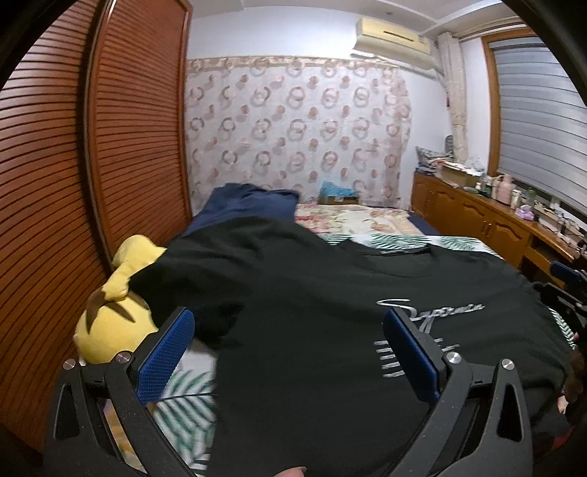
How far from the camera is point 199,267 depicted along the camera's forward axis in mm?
230

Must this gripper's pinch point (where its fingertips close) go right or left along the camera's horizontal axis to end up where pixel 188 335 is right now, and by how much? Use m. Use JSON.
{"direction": "left", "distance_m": 0.052}

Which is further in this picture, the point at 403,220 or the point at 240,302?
the point at 403,220

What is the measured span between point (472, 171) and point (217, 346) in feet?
6.983

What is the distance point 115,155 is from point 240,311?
0.713 metres

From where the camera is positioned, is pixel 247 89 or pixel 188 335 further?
pixel 247 89

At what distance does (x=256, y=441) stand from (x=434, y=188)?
7.232ft

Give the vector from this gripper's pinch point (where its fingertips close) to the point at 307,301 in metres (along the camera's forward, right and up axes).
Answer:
(0.098, 0.020, -0.020)

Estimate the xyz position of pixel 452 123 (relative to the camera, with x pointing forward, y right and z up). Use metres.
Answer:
(1.560, 1.630, 1.236)

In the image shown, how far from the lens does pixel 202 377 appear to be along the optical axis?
17.8cm

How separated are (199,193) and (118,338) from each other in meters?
1.980

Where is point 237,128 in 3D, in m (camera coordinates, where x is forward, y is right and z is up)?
(1.812, -0.460, 1.065)

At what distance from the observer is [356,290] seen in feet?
0.939

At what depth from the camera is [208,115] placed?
5.657 ft

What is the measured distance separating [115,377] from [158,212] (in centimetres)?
98.5

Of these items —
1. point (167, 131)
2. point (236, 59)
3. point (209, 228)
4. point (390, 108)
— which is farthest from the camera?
point (390, 108)

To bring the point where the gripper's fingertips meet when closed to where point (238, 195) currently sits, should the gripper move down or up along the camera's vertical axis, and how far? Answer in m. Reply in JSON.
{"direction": "up", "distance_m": 0.133}

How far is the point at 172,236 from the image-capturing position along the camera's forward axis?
101.5cm

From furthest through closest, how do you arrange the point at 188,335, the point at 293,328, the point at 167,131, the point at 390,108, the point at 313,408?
the point at 390,108
the point at 167,131
the point at 293,328
the point at 313,408
the point at 188,335

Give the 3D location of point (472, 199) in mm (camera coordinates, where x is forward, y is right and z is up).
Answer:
(1251, 1367, 361)

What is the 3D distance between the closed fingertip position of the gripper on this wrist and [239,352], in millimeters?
89

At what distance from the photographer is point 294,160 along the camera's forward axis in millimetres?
1968

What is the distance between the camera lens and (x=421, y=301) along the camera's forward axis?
266mm

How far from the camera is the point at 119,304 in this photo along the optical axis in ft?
1.169

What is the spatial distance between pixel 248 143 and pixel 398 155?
1440mm

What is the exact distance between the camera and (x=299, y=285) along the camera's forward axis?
0.779 ft

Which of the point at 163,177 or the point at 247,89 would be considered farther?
the point at 247,89
